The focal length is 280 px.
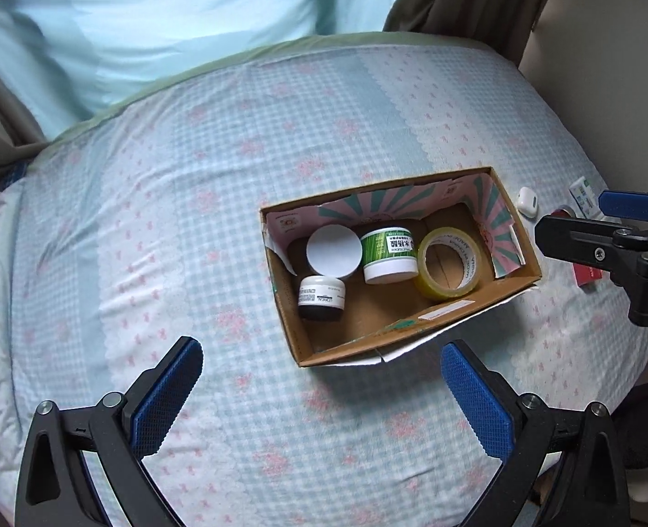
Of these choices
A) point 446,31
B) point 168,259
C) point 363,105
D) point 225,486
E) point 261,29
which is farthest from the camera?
point 261,29

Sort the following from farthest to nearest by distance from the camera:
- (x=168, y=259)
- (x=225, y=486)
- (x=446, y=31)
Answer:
(x=446, y=31)
(x=168, y=259)
(x=225, y=486)

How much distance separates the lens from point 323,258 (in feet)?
1.126

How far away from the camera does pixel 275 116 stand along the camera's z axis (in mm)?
461

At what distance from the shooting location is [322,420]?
325 millimetres

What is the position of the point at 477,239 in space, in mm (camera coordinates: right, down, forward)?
(238, -37, 394)

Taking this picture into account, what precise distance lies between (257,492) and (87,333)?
37.5cm

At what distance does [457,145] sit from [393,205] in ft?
0.740

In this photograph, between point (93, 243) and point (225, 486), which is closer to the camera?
point (225, 486)

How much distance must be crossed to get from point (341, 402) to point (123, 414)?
0.311 m

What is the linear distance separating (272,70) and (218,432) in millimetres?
670

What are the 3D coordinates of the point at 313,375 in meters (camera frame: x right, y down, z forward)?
(-0.013, 0.142, 0.343)

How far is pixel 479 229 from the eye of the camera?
39.1cm

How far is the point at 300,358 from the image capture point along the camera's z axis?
10.32 inches

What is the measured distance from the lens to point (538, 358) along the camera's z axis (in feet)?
1.104

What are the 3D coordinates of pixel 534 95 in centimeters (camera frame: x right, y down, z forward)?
(58.0, -45.8, 51.3)

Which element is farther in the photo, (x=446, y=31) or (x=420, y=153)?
(x=446, y=31)

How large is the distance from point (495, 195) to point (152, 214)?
530mm

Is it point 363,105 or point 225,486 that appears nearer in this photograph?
point 225,486

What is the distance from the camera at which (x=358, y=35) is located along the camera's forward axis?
552 mm

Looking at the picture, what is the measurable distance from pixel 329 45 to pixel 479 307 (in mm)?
638

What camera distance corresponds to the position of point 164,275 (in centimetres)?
38.0

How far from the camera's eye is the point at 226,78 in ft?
1.619
